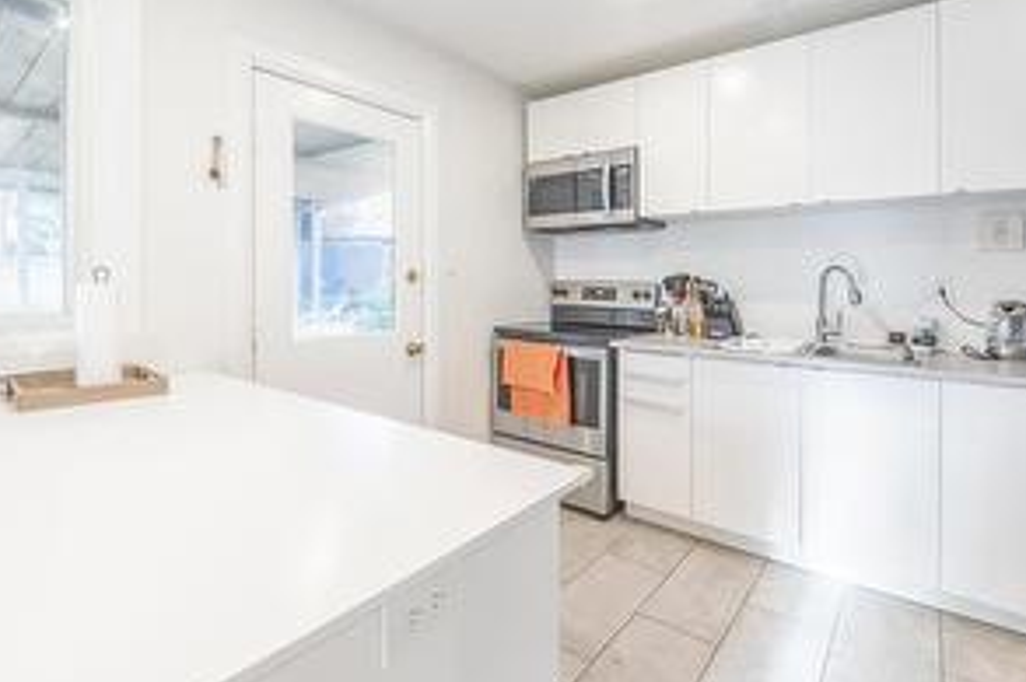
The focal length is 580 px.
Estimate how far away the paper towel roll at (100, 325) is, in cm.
143.0
